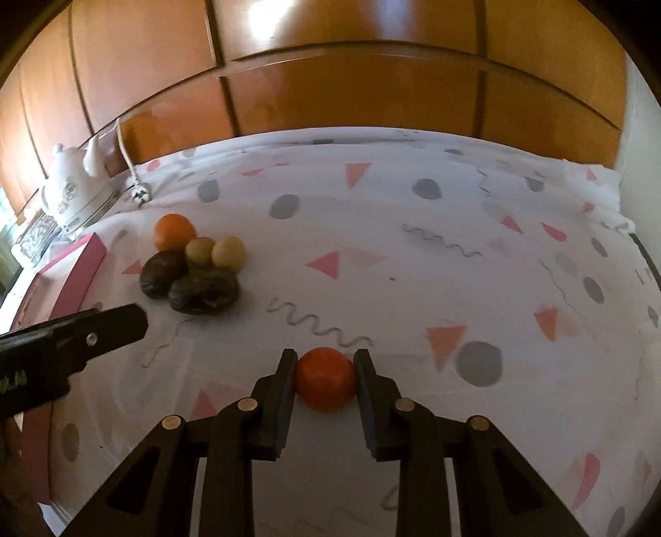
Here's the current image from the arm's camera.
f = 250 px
Compare the spot at 201,386 with the spot at 228,314: which one is closer to the camera?
the spot at 201,386
Range to the spot at 172,263?
roughly 16.3 centimeters
In this picture, how far from the camera is the red-orange tomato-like fruit at 325,379?
roughly 9.8 centimeters
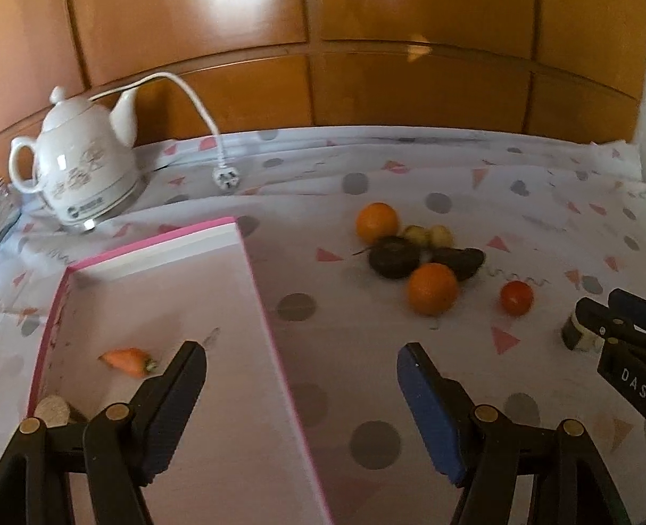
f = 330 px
Compare the small carrot at 126,361 with the white kettle at 83,164: which one is closer to the camera?
the small carrot
Range to the patterned tablecloth at 410,185?
roughly 36.5 centimeters
In this picture, how far from the camera is the spot at 375,447?
roughly 16.7 centimeters
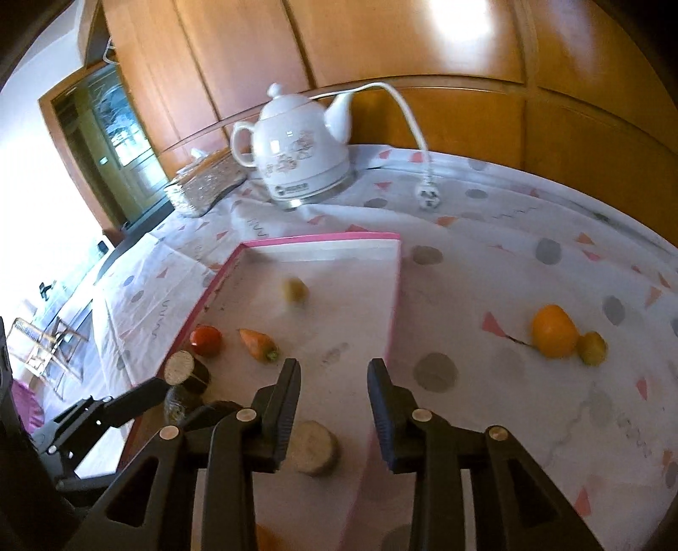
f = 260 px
Compare the tomato at 206,340 with the spot at 391,117: which one is closer to the camera?
the tomato at 206,340
Range to the spot at 451,199?
roughly 29.9 centimeters
In this picture, how far from the camera is the spot at 530,442?
roughly 11.2 centimeters
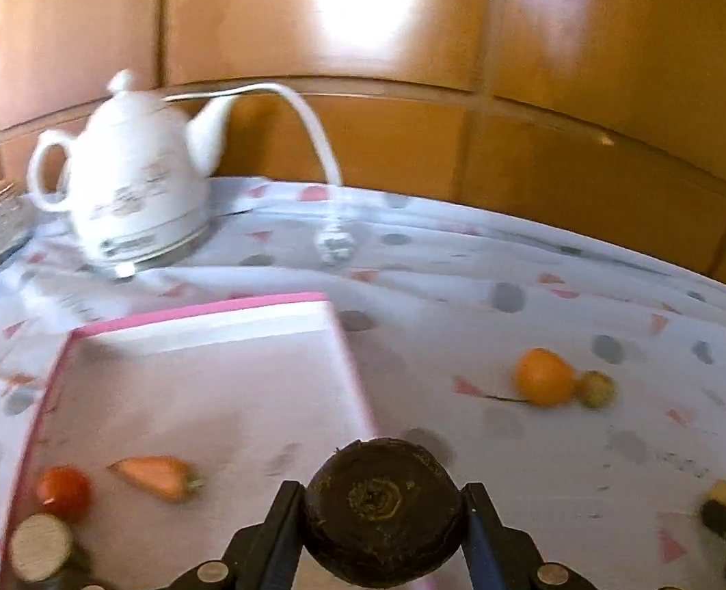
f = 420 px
Compare the tomato at 63,490 with the white kettle at 138,182: which one is closer to the camera?
the tomato
Range to the dark fruit at 384,523?
roughly 8.8 centimeters
In this picture, how far from the camera is the strawberry at 154,476?
roughly 16.7 centimeters
